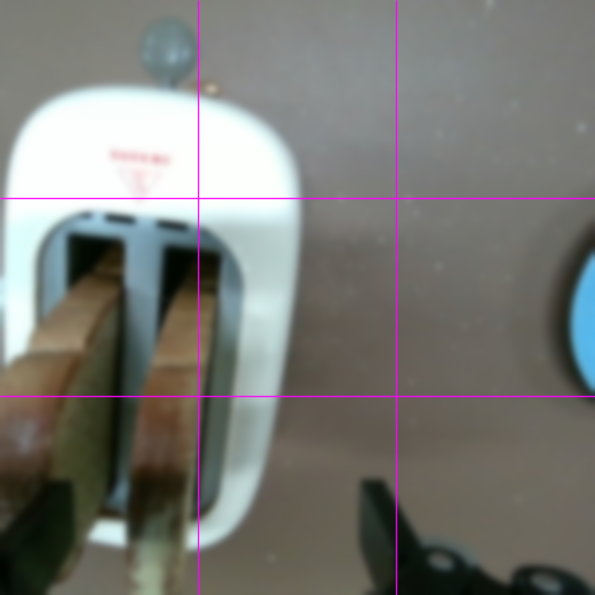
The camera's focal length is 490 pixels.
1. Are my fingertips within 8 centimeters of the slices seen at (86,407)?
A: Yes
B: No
A
